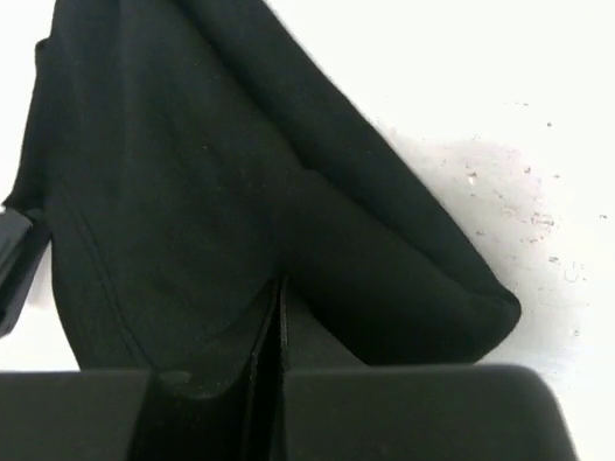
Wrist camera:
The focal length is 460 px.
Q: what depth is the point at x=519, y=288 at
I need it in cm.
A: Somewhere near 11.7 centimeters.
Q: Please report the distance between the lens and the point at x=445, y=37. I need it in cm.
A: Around 11.7 centimeters.
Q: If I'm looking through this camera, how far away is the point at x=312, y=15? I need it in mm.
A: The depth is 138 millimeters.
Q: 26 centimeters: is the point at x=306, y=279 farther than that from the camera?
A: no
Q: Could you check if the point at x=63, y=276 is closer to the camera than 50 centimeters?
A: yes
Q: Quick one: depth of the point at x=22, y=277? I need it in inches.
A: It's about 9.3 inches away.
